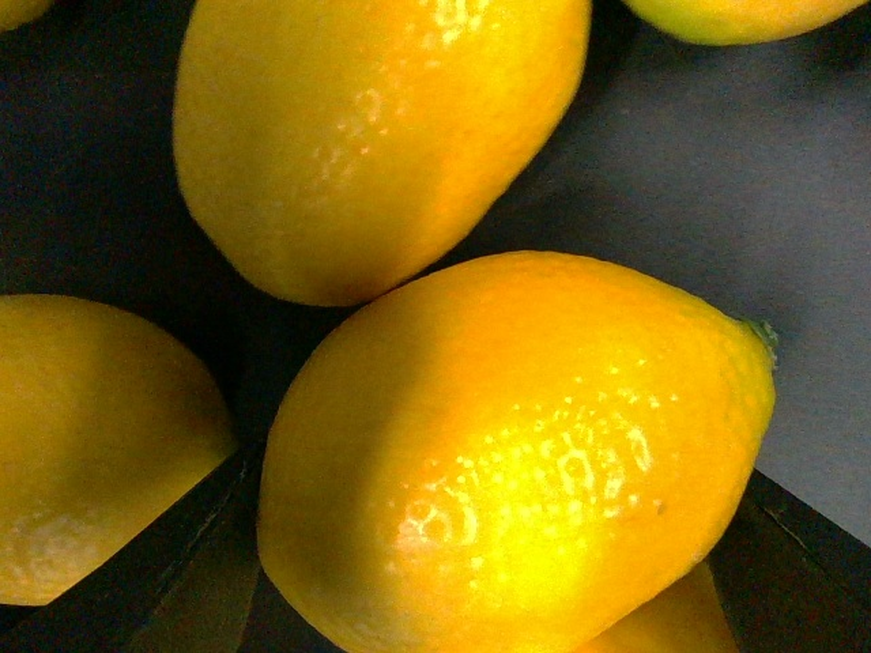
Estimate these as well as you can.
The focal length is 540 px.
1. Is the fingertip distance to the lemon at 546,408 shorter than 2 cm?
Nope
